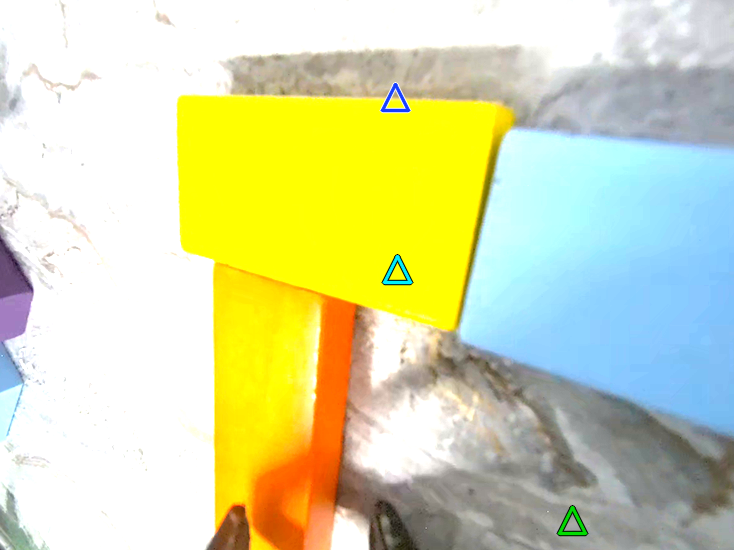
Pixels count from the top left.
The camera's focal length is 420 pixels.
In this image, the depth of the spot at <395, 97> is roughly 3.0 in.
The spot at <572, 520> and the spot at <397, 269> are 2.1 in apart.
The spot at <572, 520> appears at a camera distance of 3.1 in.
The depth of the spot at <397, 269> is 2.6 in.
